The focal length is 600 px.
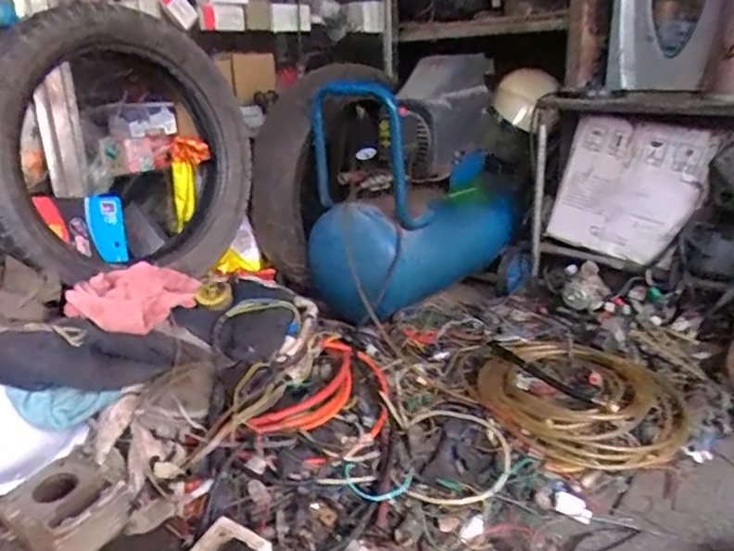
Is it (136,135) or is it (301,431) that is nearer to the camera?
(301,431)

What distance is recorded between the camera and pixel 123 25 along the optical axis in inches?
46.32

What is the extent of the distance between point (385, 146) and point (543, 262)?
23.03 inches

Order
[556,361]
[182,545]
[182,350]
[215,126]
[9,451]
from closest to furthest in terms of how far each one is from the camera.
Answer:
[182,545]
[9,451]
[182,350]
[556,361]
[215,126]

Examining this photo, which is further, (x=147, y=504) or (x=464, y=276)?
(x=464, y=276)

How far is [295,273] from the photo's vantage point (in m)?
1.453

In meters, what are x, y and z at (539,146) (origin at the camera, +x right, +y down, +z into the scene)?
(0.437, -0.327, 1.526)

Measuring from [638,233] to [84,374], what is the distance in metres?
1.169

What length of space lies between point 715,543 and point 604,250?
74.4 cm

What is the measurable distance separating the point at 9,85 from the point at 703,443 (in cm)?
128.2

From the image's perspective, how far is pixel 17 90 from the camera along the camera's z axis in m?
0.997

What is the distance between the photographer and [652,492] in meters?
0.915

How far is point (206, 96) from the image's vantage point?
4.272 feet

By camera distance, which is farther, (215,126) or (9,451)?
(215,126)

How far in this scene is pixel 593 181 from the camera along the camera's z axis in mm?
1432

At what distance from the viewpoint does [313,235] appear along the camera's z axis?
1446 mm

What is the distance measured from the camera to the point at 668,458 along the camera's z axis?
0.970 m

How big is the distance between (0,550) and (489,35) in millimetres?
1863

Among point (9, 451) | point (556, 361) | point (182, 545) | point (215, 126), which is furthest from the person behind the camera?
point (215, 126)

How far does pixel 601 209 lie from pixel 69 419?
1.196m

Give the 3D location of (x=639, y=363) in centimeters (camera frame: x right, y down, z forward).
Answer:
(53.5, 17.2, 118.2)

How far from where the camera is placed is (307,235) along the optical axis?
1.458 metres

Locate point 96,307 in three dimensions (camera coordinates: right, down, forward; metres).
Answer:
(-0.438, 0.052, 0.978)
